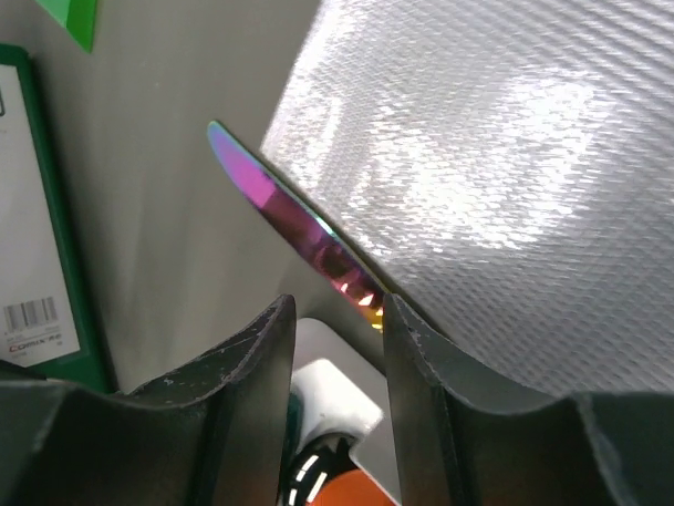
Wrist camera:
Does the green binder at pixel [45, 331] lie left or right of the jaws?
Left.

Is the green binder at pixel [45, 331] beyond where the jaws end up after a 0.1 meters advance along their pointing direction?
No.

